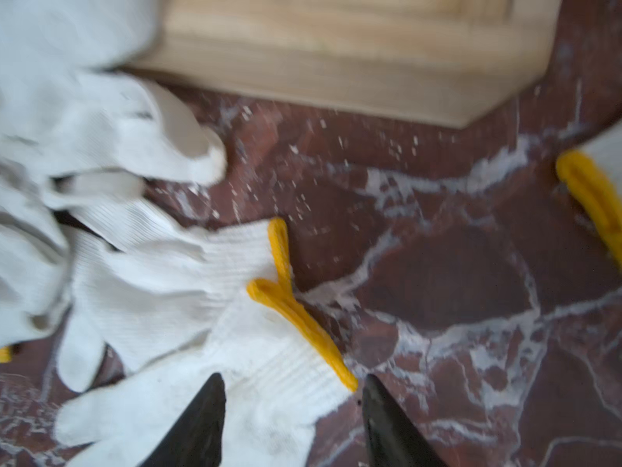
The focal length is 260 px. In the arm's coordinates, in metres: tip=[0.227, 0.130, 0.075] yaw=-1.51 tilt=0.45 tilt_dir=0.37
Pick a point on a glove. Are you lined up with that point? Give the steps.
Glove: at (274, 355)
Going straight down, the gripper lands at: (304, 334)
Gap right in the picture: about -0.017 m
Gap up in the picture: about -0.014 m
Picture right, in the arm's axes = (cos(yaw), sin(yaw)) = (cos(-1.51), sin(-1.51)) = (0.061, -0.998)
Picture up, in the arm's axes = (-sin(yaw), cos(yaw)) = (0.998, 0.061)
Move = gap right * picture right + gap up * picture up = -0.017 * (0.061, -0.998) + (-0.014) * (0.998, 0.061) = (-0.015, 0.016) m
Goal = tip + move = (0.227, 0.130) + (-0.015, 0.016) = (0.212, 0.146) m
Length of the move = sqrt((-0.015)^2 + 0.016^2) = 0.022 m
Lined up (within 0.02 m)? 0.022 >= 0.02, so no
